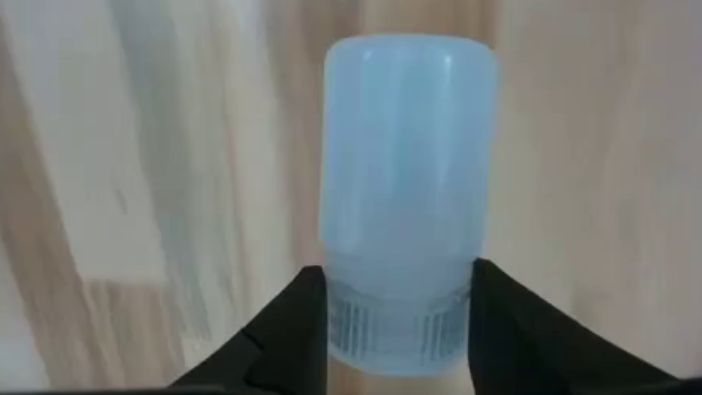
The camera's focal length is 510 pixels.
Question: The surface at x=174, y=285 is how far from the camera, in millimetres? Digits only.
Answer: 235

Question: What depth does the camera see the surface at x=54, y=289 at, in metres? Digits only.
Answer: 0.244

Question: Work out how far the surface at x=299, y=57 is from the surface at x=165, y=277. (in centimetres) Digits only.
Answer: 12.1

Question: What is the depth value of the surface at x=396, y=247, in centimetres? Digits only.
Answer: 9.7

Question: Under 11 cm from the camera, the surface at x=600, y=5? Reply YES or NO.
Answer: NO.

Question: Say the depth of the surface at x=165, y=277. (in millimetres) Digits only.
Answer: 233

